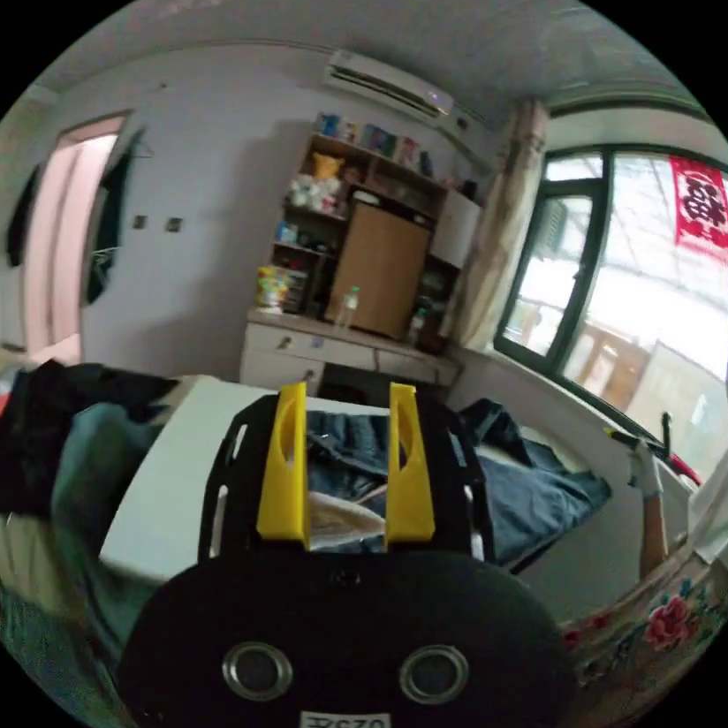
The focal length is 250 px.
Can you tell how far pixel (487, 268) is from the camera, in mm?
1615 millimetres
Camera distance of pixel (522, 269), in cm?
189.0 centimetres
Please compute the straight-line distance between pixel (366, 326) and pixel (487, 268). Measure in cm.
101.0 centimetres
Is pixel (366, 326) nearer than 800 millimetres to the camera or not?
No
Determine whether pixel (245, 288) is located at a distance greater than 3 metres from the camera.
No
